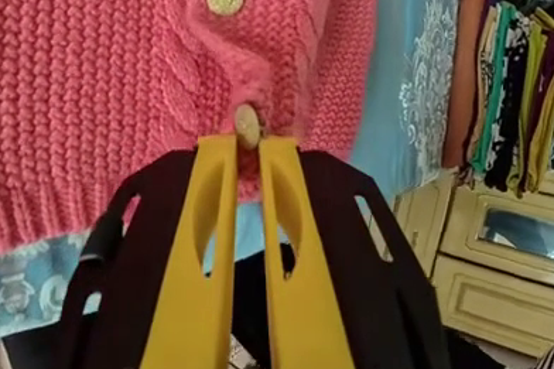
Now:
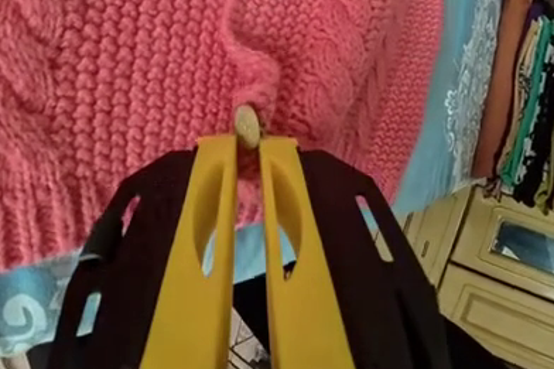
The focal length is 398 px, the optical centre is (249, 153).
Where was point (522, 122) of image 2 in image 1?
[488, 108]
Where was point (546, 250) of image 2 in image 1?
[538, 235]
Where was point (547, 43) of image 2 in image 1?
[507, 27]
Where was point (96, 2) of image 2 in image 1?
[11, 40]
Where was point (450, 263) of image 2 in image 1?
[439, 254]
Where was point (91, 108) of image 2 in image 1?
[15, 129]
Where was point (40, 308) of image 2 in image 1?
out of view
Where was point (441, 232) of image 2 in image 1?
[428, 224]
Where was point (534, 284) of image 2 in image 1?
[531, 270]
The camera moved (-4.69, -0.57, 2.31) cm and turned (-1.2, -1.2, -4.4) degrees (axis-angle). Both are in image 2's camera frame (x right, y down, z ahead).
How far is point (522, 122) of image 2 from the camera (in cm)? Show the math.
Match in image 1: (488, 108)
Lens distortion: too large to triangulate
Depth by eye: about 78.2 cm
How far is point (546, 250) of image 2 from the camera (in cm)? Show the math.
Match in image 1: (538, 235)
Lens distortion: too large to triangulate
Depth by eye: about 162.3 cm
